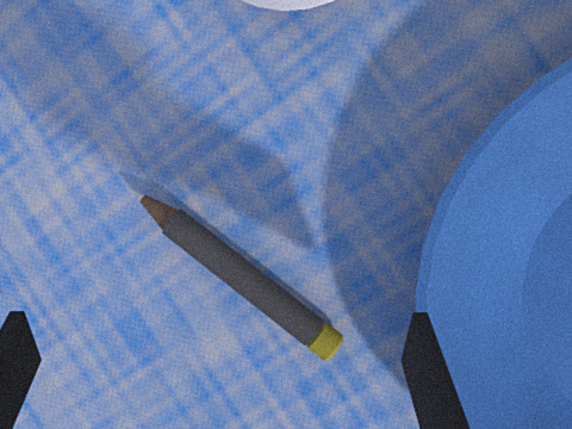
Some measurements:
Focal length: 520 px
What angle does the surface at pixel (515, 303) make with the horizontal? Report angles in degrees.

27°

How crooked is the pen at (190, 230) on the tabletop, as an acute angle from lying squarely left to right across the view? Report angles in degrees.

37°

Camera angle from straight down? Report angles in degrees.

8°

